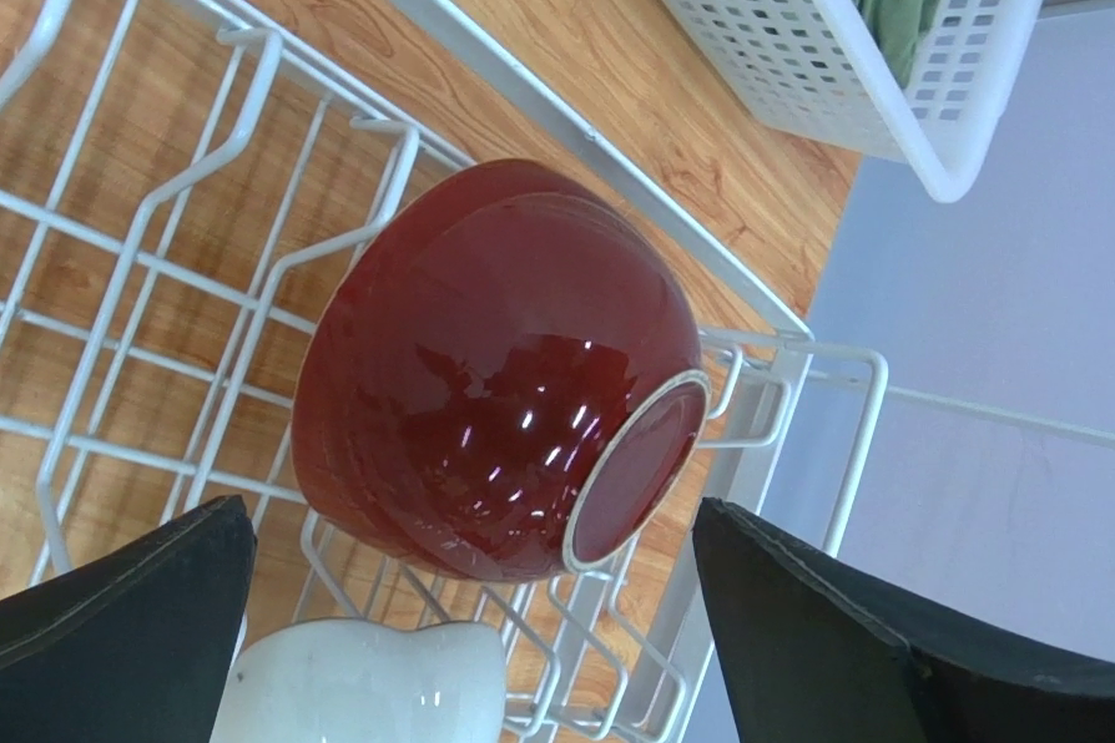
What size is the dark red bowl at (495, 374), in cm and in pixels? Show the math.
Physical size ≈ 10.2 cm
Edges: (396, 557), (615, 212)
Size in pixels = √((615 - 396)² + (557 - 212)²) = 409 px
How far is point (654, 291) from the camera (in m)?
0.195
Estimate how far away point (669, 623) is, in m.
0.326
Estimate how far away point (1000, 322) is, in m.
0.503
